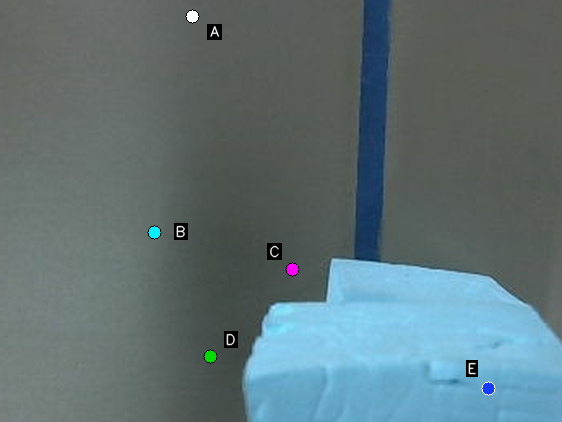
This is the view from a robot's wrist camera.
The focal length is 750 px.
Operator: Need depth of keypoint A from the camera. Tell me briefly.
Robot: Maybe 27.3 cm.
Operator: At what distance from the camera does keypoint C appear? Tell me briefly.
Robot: Roughly 28.1 cm.
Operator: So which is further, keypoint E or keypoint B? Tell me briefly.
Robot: The more distant is keypoint B.
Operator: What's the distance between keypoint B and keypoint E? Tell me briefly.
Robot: Approximately 17.6 cm.
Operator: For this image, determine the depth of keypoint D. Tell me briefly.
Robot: 28.7 cm from the camera.
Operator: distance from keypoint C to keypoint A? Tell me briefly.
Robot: ~9.8 cm
